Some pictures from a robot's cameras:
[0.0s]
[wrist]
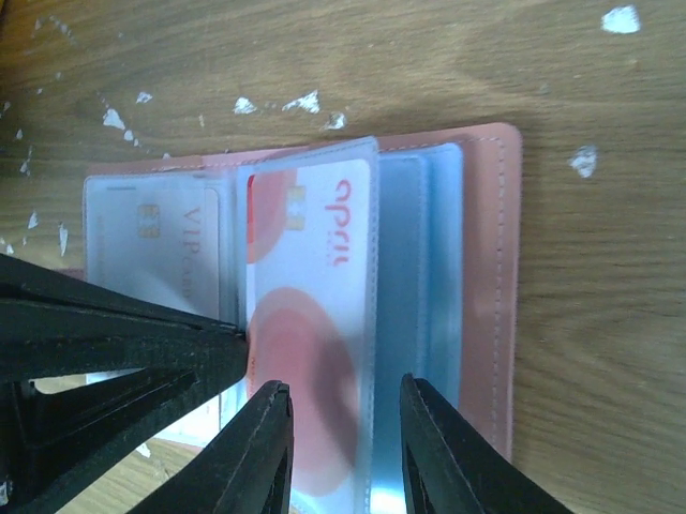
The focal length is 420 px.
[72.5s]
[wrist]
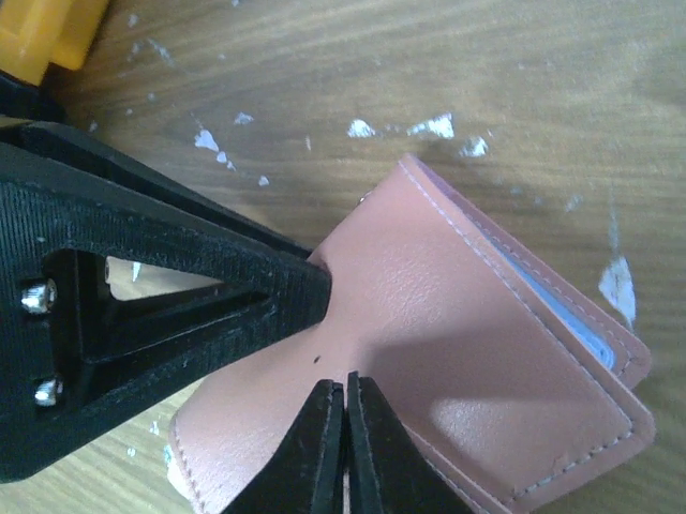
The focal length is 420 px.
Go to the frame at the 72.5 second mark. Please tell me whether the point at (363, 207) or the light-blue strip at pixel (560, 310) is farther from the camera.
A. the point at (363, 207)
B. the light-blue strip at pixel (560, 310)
A.
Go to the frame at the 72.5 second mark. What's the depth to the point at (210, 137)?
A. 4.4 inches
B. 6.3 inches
B.
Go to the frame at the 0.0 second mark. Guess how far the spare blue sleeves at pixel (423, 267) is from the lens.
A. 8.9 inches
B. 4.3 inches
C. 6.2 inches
B.
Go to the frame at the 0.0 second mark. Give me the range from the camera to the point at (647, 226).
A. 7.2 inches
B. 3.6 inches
B.
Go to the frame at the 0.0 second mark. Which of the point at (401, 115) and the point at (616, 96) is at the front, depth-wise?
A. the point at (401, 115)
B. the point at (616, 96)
B.
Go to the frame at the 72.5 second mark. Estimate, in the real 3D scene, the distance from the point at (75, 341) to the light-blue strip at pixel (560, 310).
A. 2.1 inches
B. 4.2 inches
B.
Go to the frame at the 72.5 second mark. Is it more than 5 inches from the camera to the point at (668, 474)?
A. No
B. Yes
A.
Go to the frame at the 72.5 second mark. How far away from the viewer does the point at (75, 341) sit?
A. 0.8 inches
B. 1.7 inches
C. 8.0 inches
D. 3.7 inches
D.
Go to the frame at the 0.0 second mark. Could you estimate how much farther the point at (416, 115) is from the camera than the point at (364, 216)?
0.9 inches
